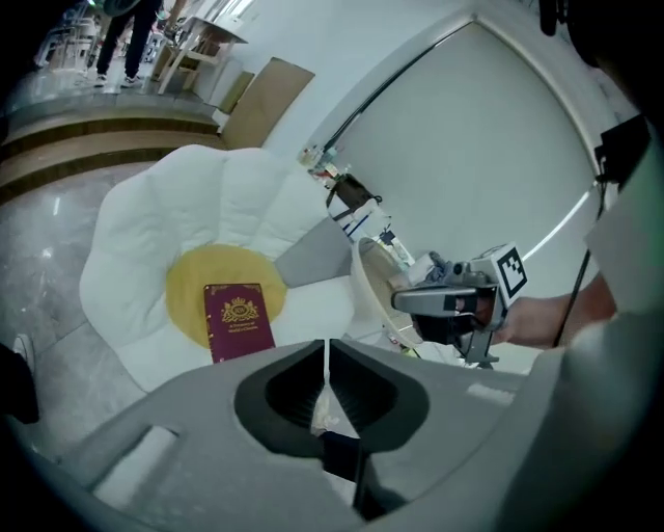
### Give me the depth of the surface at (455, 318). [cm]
16.6

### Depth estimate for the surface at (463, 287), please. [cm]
16.8

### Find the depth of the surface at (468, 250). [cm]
98.1

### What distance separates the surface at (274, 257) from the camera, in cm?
62.5

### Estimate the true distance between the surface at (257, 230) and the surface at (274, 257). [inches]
5.0

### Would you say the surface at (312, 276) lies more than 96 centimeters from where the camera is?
No

